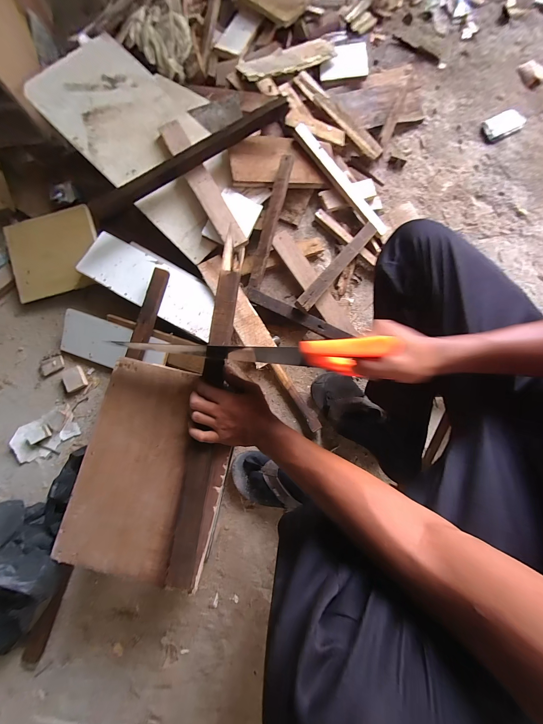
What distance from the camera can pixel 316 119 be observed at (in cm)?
73.9

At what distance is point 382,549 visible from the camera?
0.713 feet

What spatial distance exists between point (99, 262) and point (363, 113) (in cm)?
84.1

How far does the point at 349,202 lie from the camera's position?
743mm

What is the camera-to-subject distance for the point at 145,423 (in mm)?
417

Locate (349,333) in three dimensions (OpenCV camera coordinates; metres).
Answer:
(0.188, -0.066, 0.646)

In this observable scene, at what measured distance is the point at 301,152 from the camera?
708 millimetres

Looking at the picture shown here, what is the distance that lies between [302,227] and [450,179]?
49.1 cm

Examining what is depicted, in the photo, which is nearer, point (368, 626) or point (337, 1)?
point (368, 626)

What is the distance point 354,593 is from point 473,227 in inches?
38.57

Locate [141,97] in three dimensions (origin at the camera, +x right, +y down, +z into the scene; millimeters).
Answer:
(-319, -642, 673)

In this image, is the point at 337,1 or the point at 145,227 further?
the point at 337,1

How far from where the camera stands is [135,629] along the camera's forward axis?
537mm

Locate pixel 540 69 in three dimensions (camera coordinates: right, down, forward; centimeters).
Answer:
(86.3, -93.3, 90.7)

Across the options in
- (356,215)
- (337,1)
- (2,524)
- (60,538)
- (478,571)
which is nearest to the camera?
(478,571)

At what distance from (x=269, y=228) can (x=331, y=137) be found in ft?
1.105

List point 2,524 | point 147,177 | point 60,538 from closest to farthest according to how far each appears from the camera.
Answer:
point 60,538
point 2,524
point 147,177

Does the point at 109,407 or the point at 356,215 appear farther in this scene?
the point at 356,215

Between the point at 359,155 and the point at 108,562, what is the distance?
1097 mm

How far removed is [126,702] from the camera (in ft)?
1.655

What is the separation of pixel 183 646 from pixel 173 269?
0.840m

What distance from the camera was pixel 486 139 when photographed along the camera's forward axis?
856 millimetres

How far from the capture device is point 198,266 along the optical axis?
642mm
